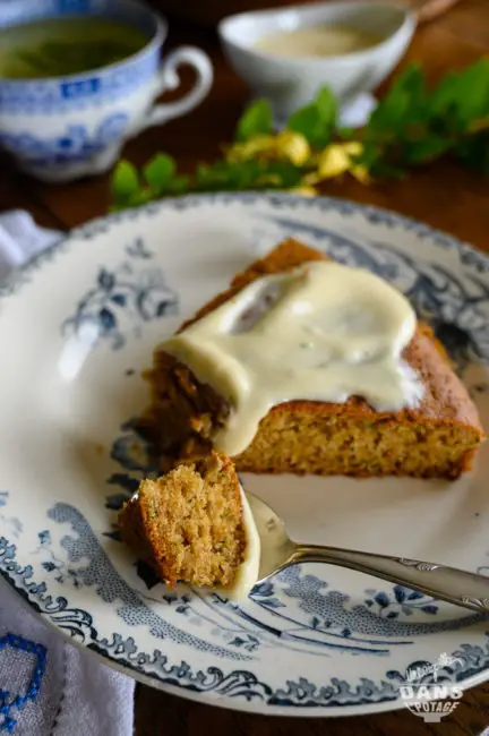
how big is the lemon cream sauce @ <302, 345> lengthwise 8.8 cm.
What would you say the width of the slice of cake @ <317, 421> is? 7.4 cm.
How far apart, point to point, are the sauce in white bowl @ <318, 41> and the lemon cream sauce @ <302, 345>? 22.8 cm.
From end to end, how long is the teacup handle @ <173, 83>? 4.6 cm.
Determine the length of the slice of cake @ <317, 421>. 11.3 cm.
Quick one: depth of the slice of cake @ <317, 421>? 42.0 cm.
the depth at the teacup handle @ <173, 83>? 55.7 cm.
